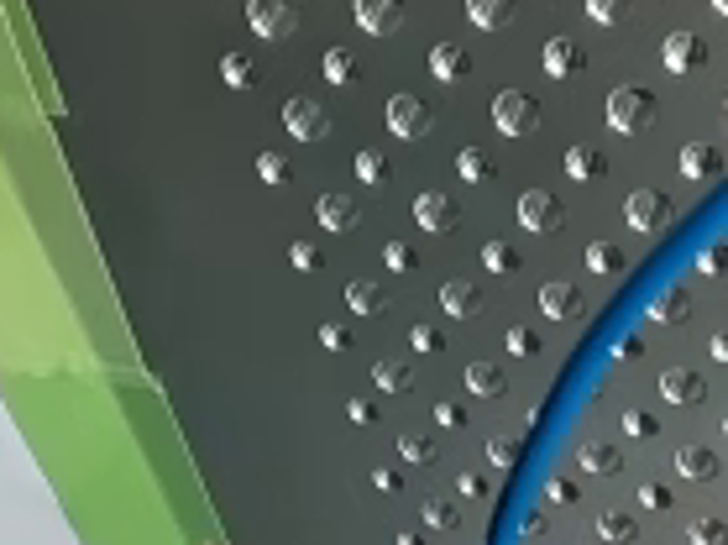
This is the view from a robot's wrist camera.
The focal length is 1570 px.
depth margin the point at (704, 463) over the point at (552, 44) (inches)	1.9
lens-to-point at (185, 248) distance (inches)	12.6
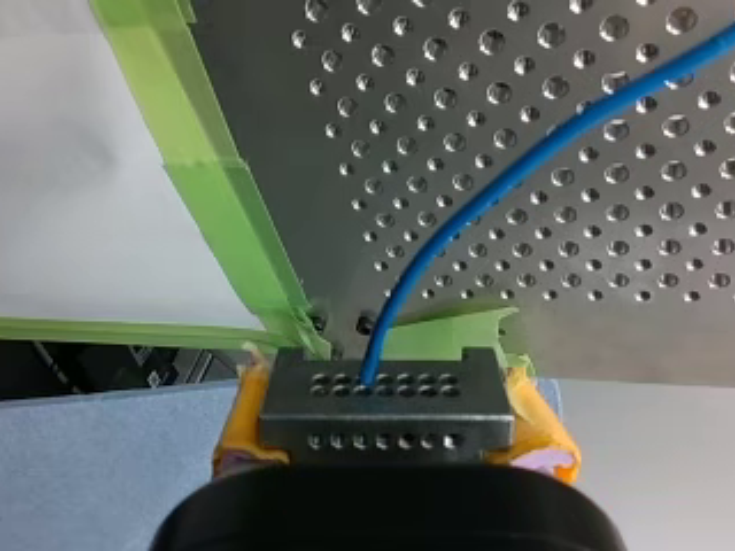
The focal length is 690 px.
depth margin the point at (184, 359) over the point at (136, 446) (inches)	22.1
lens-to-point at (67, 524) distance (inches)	20.9
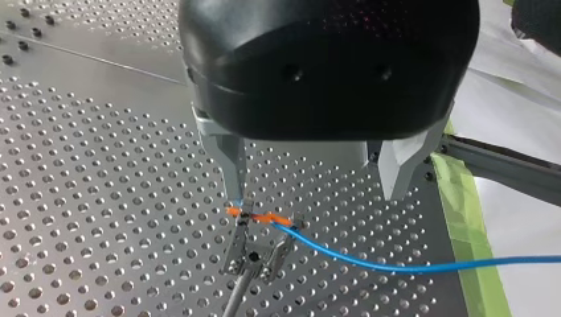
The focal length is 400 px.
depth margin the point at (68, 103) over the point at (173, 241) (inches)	2.7
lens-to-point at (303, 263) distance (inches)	14.8
